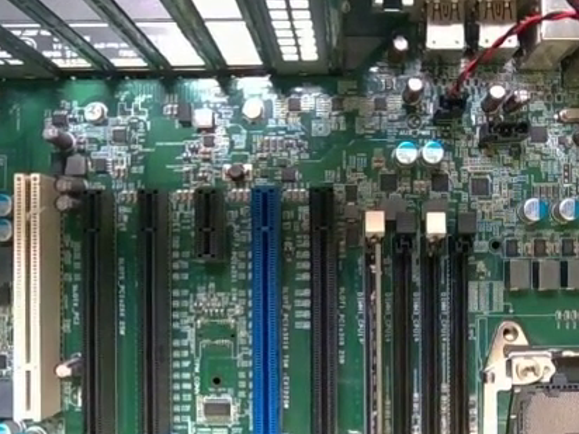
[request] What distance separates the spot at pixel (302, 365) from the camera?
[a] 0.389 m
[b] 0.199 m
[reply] b
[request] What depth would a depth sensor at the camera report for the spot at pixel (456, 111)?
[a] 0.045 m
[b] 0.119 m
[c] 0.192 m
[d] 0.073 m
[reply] c
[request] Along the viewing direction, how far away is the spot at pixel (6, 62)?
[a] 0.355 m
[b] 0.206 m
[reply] b
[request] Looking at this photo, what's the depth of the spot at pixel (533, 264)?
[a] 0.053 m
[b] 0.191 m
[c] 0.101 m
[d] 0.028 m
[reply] b
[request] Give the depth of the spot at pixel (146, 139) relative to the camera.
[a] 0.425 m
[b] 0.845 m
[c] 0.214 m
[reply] c
